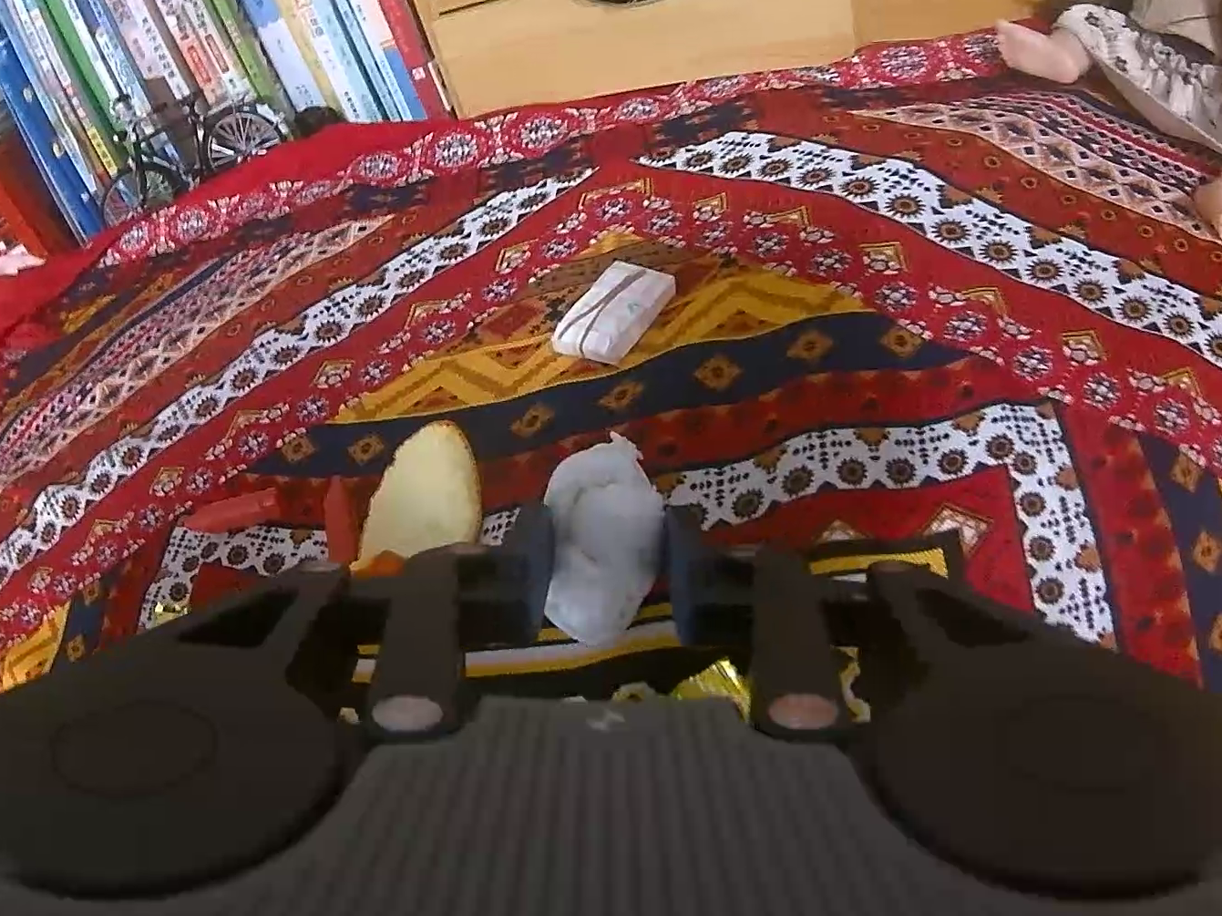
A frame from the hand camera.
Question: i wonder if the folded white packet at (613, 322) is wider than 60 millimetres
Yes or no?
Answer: no

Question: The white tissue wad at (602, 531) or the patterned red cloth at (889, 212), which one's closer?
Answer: the white tissue wad

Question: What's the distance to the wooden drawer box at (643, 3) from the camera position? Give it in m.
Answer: 0.335 metres

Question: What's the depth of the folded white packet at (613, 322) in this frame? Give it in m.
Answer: 0.235 metres

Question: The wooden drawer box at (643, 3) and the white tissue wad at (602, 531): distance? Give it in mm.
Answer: 310 millimetres

